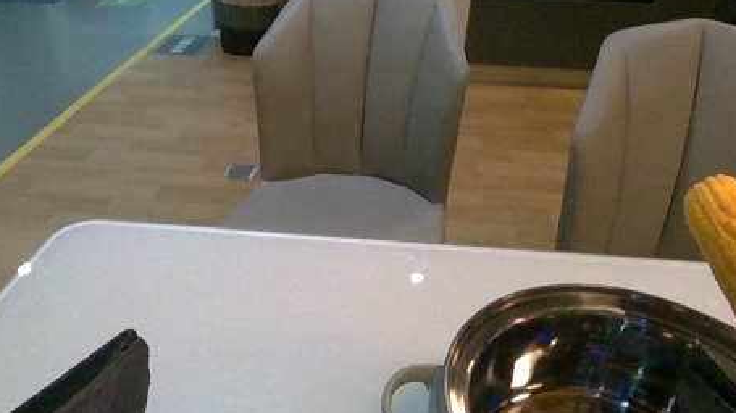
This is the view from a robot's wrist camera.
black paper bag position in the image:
Black paper bag not visible
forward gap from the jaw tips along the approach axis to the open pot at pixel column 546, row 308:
298 millimetres
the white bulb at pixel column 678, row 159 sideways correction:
Can't see any white bulb
